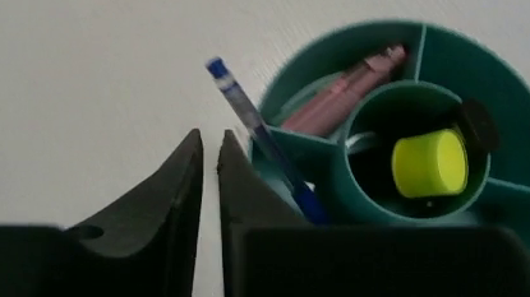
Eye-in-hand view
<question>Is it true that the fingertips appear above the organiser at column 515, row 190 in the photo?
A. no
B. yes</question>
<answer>B</answer>
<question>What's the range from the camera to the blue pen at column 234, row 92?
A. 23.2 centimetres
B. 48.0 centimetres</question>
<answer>A</answer>
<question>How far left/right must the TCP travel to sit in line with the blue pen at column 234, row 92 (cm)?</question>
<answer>Right by 0.7 centimetres.</answer>
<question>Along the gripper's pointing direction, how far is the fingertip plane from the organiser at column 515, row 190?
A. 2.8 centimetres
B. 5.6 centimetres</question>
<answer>A</answer>
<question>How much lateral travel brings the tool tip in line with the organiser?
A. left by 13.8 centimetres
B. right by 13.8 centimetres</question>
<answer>B</answer>
